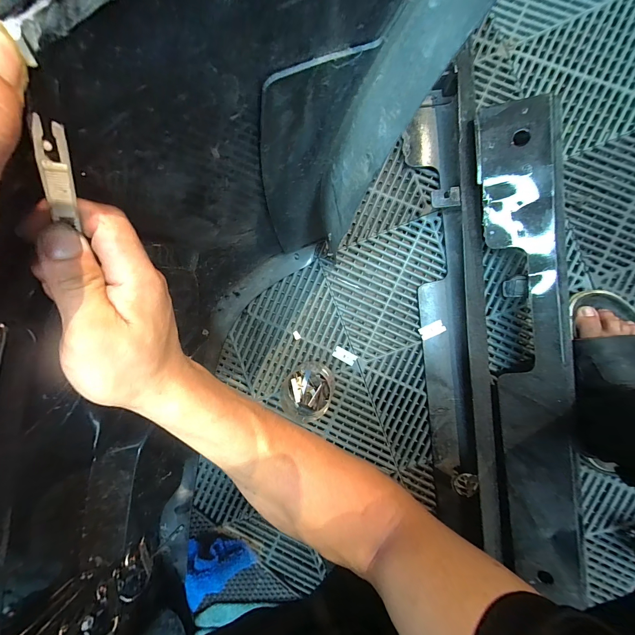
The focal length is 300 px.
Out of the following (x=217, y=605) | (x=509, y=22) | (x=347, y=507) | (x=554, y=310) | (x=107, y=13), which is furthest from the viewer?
(x=217, y=605)

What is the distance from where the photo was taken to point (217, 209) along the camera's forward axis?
300mm

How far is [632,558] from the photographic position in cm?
48.5

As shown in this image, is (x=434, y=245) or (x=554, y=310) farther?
(x=434, y=245)

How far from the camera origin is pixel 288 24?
14.0cm

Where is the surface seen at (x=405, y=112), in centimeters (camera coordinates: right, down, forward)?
(5.2, -11.9, 17.5)

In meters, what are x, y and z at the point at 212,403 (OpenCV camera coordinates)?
(-0.075, 0.062, 0.214)

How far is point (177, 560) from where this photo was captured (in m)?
0.546

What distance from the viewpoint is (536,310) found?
0.428 meters

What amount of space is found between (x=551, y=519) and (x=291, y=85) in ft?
2.081

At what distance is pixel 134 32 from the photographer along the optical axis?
112 mm

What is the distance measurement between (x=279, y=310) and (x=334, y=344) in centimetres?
11.6

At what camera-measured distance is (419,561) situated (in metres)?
0.210

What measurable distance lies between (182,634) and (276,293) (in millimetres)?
573

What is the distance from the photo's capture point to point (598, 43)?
0.464m

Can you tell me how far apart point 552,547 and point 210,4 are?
702 mm

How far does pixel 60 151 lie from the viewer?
0.127m

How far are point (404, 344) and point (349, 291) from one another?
13.1cm

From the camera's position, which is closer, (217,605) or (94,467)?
(94,467)

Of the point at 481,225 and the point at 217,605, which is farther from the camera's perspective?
the point at 217,605

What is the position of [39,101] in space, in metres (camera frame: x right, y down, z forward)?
(-0.103, -0.080, 0.111)

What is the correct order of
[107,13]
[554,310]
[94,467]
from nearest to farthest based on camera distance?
[107,13]
[94,467]
[554,310]

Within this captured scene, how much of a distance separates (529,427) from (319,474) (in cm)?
38.2
